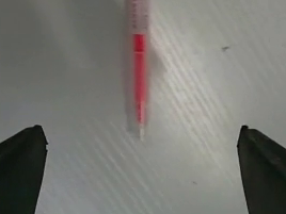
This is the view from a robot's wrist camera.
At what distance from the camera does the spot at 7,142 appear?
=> approx. 13.1 centimeters
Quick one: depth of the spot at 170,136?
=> approx. 21.6 centimeters
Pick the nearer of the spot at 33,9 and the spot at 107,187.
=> the spot at 33,9
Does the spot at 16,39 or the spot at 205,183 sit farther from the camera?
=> the spot at 205,183
